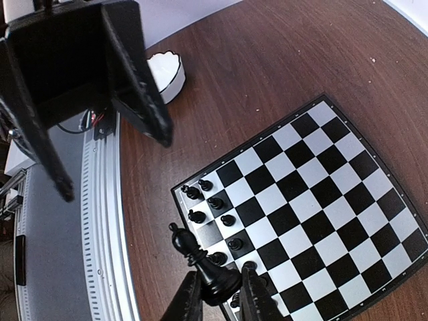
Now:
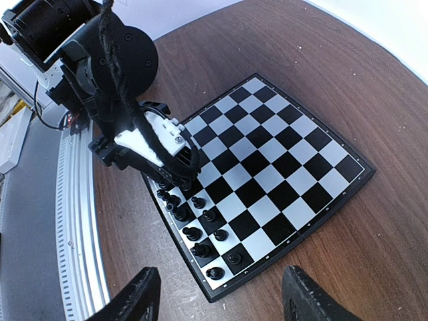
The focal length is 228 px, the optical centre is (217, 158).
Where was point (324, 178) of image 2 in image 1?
[388, 255]
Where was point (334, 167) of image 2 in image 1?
[400, 243]
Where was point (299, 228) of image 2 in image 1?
[351, 307]
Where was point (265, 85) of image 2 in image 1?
[335, 116]
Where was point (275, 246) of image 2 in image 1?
out of view
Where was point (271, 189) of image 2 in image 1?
[331, 262]
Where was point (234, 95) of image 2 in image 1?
[297, 124]
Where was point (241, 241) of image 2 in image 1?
[290, 313]
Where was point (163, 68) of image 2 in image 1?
[203, 65]
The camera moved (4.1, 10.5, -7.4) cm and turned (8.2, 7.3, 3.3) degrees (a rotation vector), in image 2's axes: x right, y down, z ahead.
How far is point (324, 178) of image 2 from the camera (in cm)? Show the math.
Same point in image 1: (388, 255)
Lens distortion: too large to triangulate
Depth ≈ 27.9 cm
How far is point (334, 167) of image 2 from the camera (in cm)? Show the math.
Same point in image 1: (400, 243)
Lens distortion: too large to triangulate
Depth ≈ 28.2 cm
